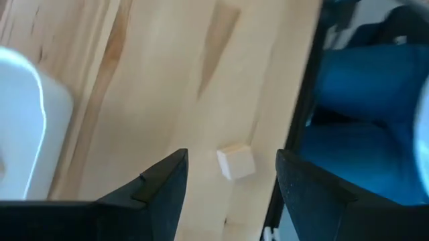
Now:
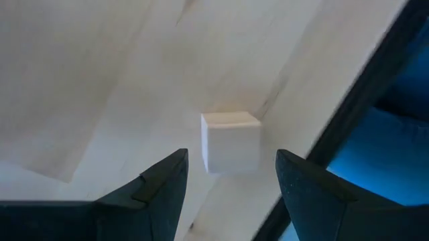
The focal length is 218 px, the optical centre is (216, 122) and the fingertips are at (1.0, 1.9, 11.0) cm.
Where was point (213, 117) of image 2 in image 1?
[225, 149]
